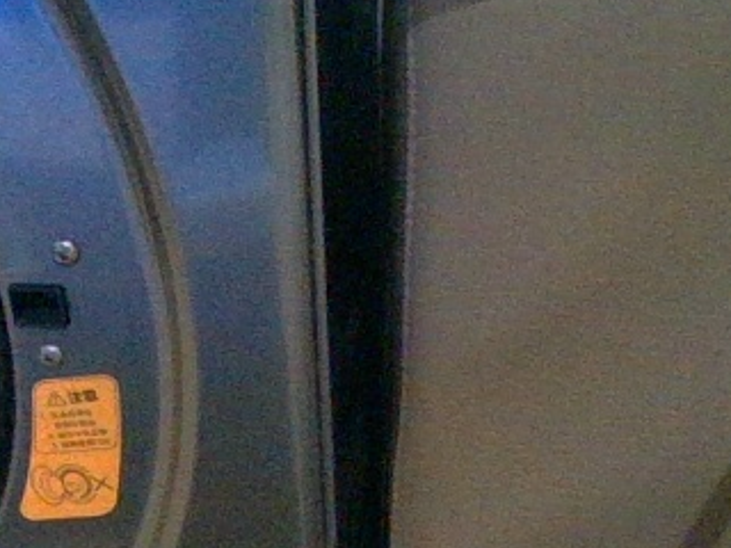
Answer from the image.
The distance between the lens and the spot at pixel (78, 368) is 28.8 cm.
Comparing the spot at pixel (595, 535) and the spot at pixel (250, 110), the more distant object is the spot at pixel (595, 535).
Looking through the camera, the spot at pixel (14, 1) is about 24.3 cm away.
In the real scene, the spot at pixel (14, 1) and the spot at pixel (78, 368) are separated by 11.1 cm, point to point.
Along the camera's viewing axis, the spot at pixel (563, 167) is 27.6 cm out.
